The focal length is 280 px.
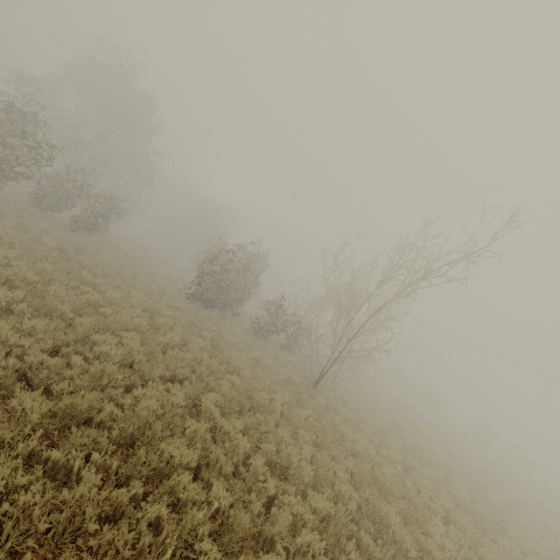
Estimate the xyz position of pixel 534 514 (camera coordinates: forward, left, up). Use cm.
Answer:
(1573, -1428, -1320)

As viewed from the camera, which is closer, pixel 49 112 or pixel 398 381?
pixel 49 112

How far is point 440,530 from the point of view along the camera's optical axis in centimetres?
809

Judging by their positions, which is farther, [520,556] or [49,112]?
[49,112]

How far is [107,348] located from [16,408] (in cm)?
288

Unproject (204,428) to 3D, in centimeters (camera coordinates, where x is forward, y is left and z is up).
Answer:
(605, 163, -320)

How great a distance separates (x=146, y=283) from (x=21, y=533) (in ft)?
49.4

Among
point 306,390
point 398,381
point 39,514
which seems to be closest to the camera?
point 39,514

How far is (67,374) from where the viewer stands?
5840mm

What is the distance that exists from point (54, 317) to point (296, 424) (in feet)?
27.4

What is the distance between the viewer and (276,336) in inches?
1043

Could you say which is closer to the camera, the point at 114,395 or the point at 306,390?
the point at 114,395

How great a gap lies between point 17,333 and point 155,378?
3.17 meters

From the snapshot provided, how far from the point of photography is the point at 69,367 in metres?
6.18

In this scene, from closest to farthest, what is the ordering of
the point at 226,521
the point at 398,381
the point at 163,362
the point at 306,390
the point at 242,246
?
the point at 226,521 → the point at 163,362 → the point at 306,390 → the point at 242,246 → the point at 398,381

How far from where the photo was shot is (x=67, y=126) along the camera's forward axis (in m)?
29.0

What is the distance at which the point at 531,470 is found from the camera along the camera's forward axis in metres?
32.3

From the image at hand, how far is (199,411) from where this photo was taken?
7691mm

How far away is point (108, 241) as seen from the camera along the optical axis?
83.4ft

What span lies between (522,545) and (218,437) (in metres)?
11.9

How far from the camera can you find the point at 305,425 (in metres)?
9.92

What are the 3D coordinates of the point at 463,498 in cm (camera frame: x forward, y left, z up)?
(1117, -731, -871)
